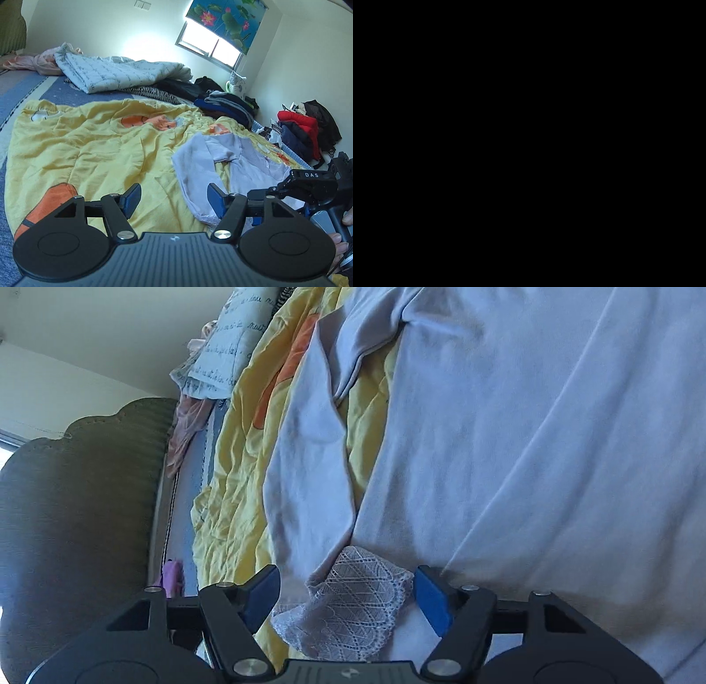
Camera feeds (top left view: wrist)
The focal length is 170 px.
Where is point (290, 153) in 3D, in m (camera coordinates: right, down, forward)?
(0.721, 0.041, 0.847)

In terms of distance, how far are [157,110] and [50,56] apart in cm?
64.3

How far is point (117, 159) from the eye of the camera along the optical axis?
257mm

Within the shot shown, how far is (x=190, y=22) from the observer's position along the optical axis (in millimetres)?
1615

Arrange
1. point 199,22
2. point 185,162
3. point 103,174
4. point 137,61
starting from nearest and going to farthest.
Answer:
point 103,174 < point 185,162 < point 137,61 < point 199,22

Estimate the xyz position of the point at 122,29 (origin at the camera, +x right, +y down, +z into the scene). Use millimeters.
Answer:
(-559, -1249, 1369)

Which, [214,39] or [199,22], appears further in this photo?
[214,39]

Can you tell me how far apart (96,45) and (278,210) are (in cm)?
190.4

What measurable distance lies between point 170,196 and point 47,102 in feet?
1.124

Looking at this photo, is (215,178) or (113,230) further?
(215,178)

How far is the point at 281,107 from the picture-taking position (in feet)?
7.037

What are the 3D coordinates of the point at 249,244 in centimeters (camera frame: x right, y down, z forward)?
(2.7, 3.6, 4.9)

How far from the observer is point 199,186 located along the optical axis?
26.3 cm

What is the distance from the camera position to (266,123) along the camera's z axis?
7.795ft

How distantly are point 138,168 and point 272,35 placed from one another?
331.0 centimetres

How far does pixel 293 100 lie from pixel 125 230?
2720mm

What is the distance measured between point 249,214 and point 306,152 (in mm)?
1792

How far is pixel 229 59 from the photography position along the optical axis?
2.173 meters

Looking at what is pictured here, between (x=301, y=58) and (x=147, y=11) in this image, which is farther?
(x=301, y=58)

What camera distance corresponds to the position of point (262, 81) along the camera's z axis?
96.94 inches

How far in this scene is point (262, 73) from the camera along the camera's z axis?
96.58 inches

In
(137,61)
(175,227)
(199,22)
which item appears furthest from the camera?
(199,22)

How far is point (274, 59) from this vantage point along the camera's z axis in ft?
7.212
